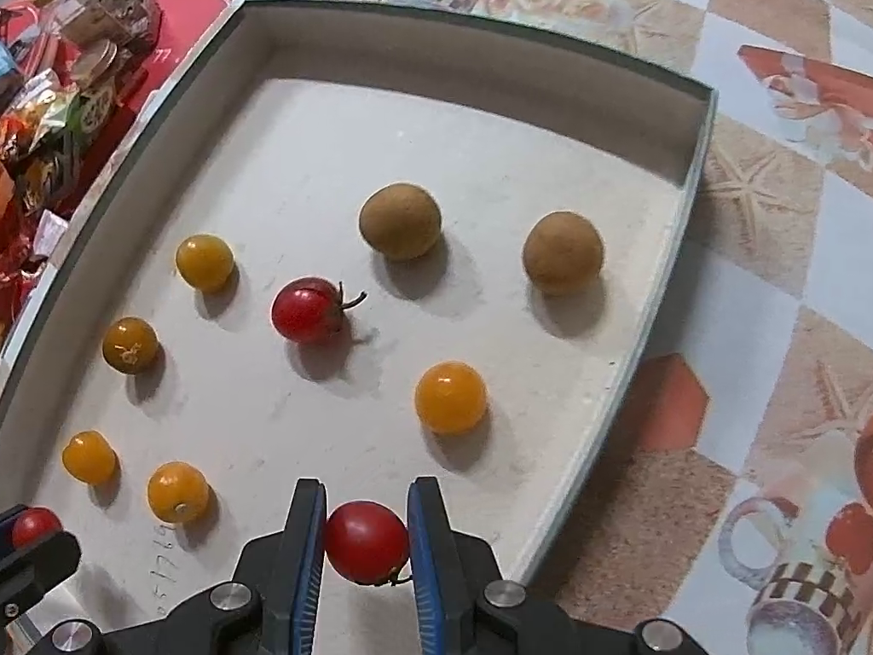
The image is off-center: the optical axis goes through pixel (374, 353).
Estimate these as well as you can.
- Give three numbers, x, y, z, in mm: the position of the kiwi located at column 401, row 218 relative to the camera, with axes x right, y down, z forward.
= (12, -45, 159)
